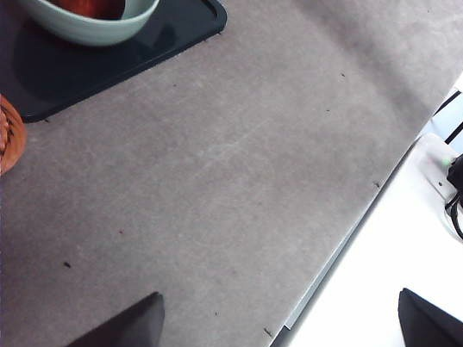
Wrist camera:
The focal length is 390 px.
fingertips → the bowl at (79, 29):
298 mm
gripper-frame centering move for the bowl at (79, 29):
left by 160 mm / up by 94 mm
